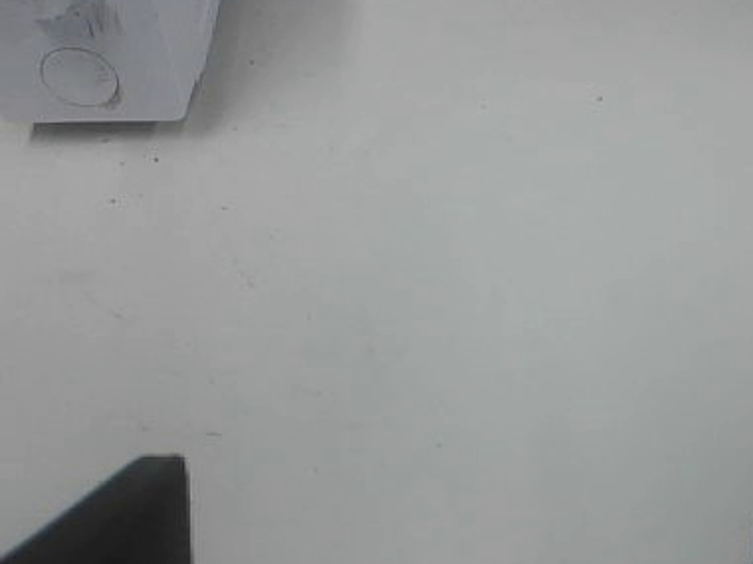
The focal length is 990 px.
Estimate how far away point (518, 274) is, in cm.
47.2
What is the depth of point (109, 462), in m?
0.403
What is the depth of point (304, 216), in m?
0.496
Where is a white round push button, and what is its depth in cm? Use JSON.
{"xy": [82, 78], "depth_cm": 49.3}
